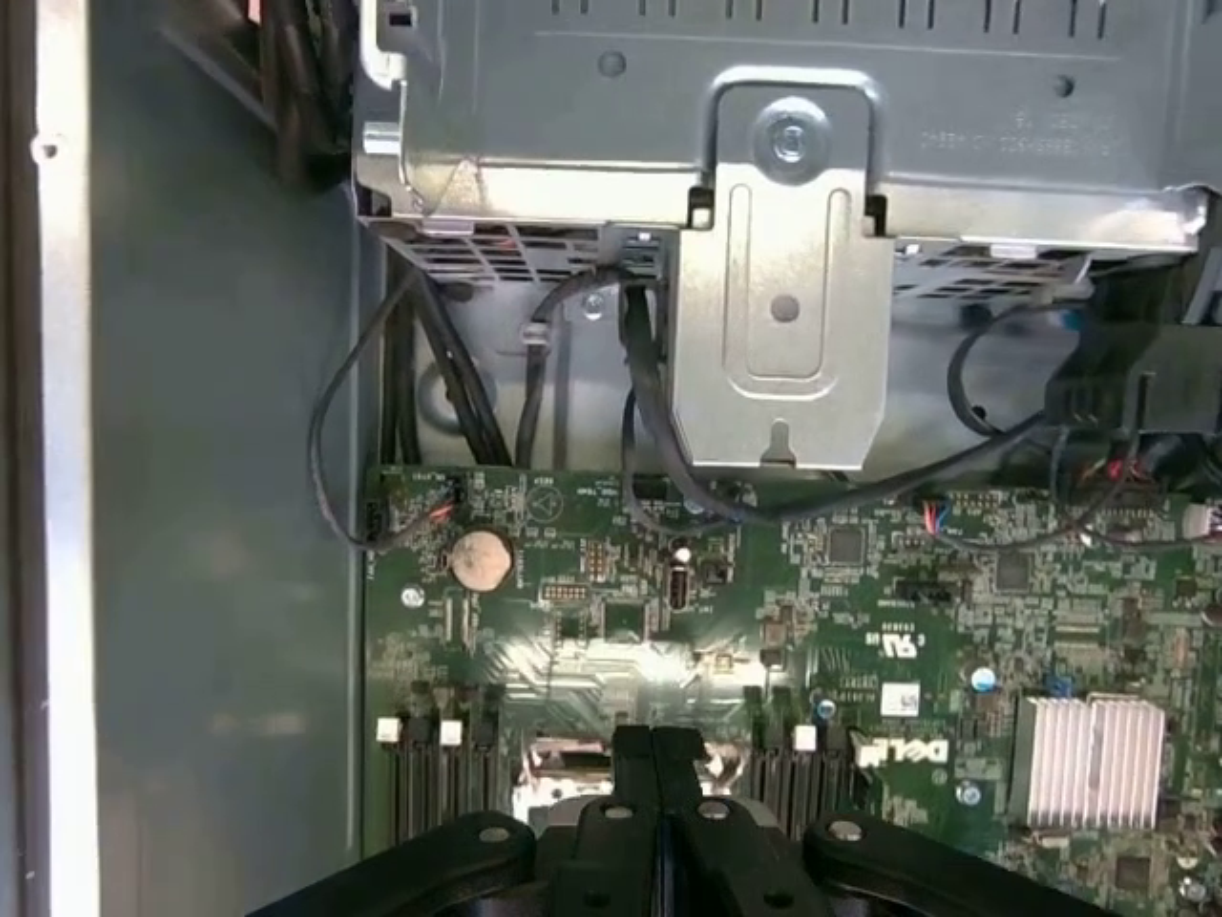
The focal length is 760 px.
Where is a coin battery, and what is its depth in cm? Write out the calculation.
Position in the image: (482, 554)
Edge pixels: (458, 582), (505, 535)
Size in the image = √((505 − 458)² + (582 − 535)²) = 66 px
Physical size ≈ 2.3 cm
Distance from the camera = focal length × physical size ÷ size in the image = 760 × 2.3 ÷ 66 = 26.5 cm
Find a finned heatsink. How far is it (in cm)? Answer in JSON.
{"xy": [1093, 759], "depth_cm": 25.5}
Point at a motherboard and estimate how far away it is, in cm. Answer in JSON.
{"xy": [631, 616], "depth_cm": 26.0}
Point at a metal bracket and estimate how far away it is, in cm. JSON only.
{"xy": [783, 316], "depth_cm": 17.0}
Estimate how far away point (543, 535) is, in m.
0.258
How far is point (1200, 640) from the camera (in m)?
0.261
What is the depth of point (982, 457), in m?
0.240
